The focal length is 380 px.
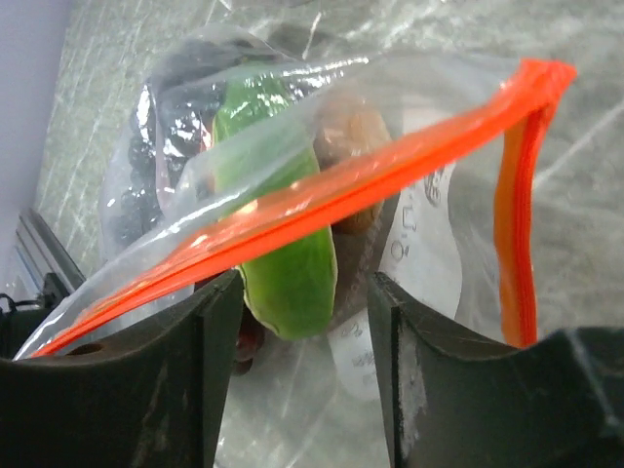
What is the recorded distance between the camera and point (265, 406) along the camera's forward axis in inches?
9.96

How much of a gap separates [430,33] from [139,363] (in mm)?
198

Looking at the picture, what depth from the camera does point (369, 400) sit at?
0.204 m

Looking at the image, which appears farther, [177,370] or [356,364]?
[356,364]

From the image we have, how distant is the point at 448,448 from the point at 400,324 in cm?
3.0

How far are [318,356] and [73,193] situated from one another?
439 mm

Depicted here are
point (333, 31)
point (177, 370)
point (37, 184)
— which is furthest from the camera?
point (37, 184)

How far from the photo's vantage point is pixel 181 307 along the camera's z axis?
0.102 meters

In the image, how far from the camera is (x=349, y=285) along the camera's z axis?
0.215m

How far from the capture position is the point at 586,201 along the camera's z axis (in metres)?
0.148

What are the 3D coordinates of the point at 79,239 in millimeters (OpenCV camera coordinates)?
(-302, 10, 478)

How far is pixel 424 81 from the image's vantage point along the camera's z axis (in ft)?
0.613

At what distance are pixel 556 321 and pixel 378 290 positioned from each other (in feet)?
0.281

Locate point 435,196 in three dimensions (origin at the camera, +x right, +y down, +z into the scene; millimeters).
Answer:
(57, -17, 187)

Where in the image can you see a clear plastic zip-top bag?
[322,190]

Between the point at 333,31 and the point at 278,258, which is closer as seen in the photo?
the point at 278,258

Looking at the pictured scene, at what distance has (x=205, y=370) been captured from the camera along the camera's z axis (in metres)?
0.098

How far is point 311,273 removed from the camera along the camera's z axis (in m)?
0.167
